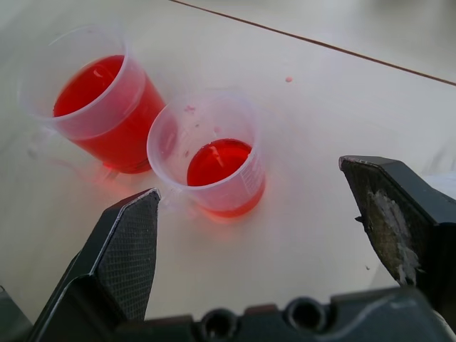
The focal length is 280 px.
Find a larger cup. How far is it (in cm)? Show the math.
Position in the image: (110, 126)
Edges: (72, 141), (130, 51)
Size in pixels = √((130 − 72)² + (141 − 51)²) = 107 px
Physical size ≈ 8.7 cm
Depth = focal length × physical size / size in pixels = 280 × 8.7 / 107 = 22.8 cm
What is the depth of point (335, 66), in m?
0.296
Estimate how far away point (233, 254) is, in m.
0.231
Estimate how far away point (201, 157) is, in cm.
24.6
